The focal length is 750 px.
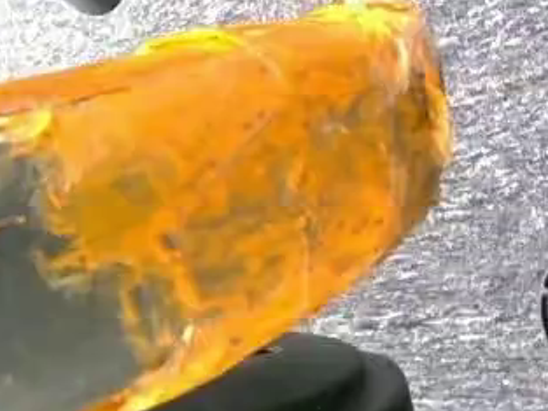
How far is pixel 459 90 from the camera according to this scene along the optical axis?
1.961 ft

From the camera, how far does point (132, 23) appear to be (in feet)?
2.654

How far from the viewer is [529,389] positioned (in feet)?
1.954

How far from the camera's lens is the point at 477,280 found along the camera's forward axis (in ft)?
2.008

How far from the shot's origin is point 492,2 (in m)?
0.571

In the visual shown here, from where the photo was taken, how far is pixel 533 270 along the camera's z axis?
58.1cm

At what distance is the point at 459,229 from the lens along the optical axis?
61.5 centimetres
